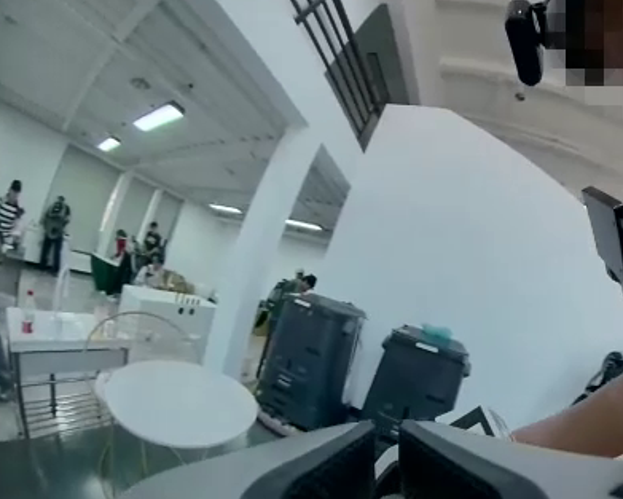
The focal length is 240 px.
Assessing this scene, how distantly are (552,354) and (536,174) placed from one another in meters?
1.926

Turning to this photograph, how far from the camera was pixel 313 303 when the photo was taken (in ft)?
5.750

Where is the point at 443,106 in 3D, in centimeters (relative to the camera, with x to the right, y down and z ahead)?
(275.8, -350.3, 480.8)

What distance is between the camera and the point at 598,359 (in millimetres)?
1033

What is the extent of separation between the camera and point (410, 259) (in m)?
2.246

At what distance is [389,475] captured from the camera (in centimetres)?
18.8

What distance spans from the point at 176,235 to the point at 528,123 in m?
9.120

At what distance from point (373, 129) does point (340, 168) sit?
3.642 ft

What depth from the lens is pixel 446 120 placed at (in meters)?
2.532

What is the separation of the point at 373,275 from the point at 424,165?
1371 mm

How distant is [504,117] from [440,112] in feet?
10.684

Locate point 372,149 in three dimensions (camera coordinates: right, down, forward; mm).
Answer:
(679, -1252, 2884)

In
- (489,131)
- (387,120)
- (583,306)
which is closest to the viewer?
(583,306)

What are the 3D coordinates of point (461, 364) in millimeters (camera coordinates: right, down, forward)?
(902, 695, 1158)

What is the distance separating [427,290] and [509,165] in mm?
1691

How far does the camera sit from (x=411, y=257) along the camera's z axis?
224.4 cm

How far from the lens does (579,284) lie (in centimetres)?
135.2

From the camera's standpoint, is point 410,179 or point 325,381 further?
point 410,179

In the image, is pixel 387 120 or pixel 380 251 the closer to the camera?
pixel 380 251

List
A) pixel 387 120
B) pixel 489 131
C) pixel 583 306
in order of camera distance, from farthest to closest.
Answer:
1. pixel 489 131
2. pixel 387 120
3. pixel 583 306

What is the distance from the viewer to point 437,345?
4.117 ft

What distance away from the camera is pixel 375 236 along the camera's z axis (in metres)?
2.500

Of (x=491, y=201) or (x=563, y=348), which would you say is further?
(x=491, y=201)
